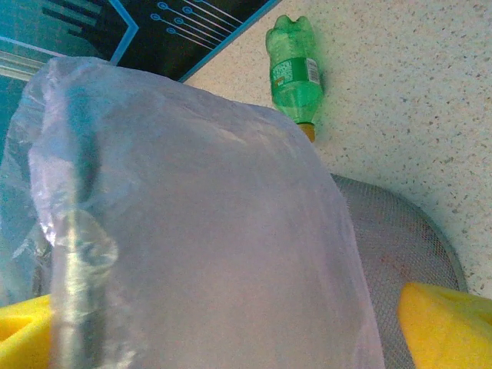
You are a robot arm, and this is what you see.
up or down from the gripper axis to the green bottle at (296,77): up
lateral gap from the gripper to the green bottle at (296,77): right by 5 cm
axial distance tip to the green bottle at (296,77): 30 cm
